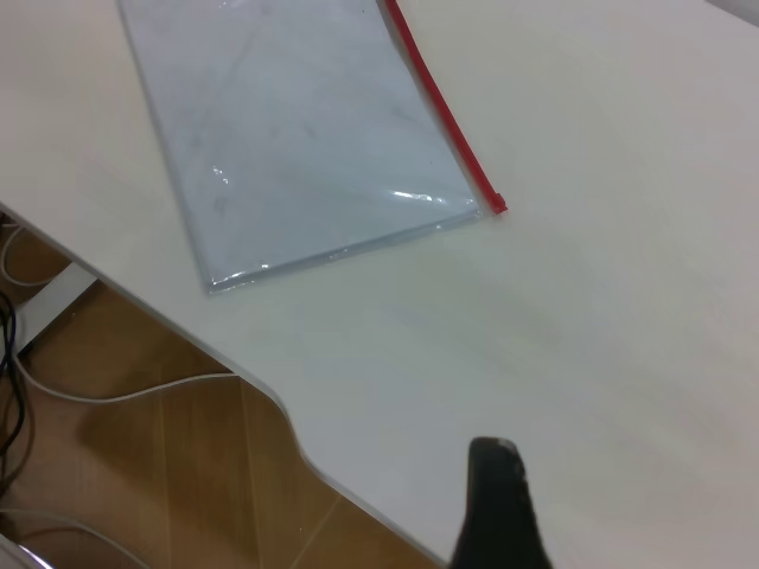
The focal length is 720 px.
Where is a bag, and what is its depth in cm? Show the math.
Location: (295, 132)
Opposite edges: (163, 150), (427, 70)
Apparent span = √((427 - 163)² + (150 - 70)²) = 276 px
True span ≈ 23.1 cm
Depth = focal length · true span / apparent span = 720 · 23.1 / 276 = 60.3 cm
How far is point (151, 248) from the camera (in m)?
0.522
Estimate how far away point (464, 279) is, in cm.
53.3
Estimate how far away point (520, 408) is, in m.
0.489
